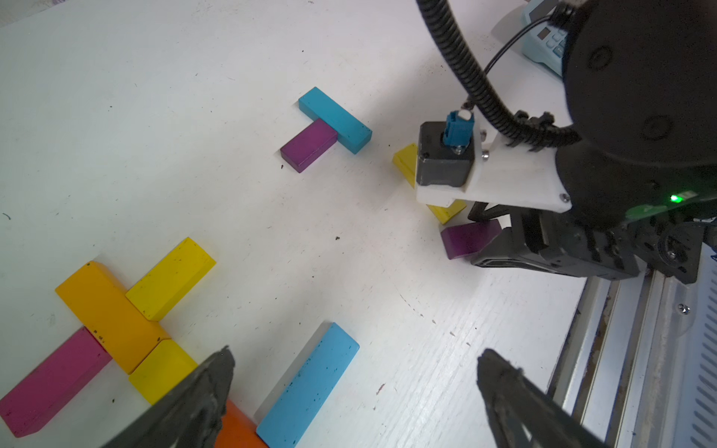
1. Determine if the end effector, advanced 7 cm along its pointing direction, would still be short of the yellow block at (168, 282). Yes or no?
Yes.
2. Determine if the end effector, advanced 40 cm along its pointing direction, would still be short of the purple block at (317, 137). Yes or no?
No.
3. Determine if the end effector, advanced 2 cm along its pointing direction, would still be short of the light blue block at (287, 420). Yes or no?
Yes.
4. Determine if the end effector, advanced 4 cm along its pointing direction, would still be short of the pink block at (68, 367). Yes or no?
Yes.
5. How far across, left or right, is the light blue block at (287, 420) from the jaws (centimetres)? Number only. Use signs: + is right.
-4.8
6. The yellow block at (168, 282) left of the gripper? Yes or no?
Yes.
7. Would the gripper have to move left or right to meet the purple block at (317, 137)?
left
8. Which vertical way does the arm shift, in its camera's picture, to aim straight at the pink block at (68, 367)?
down
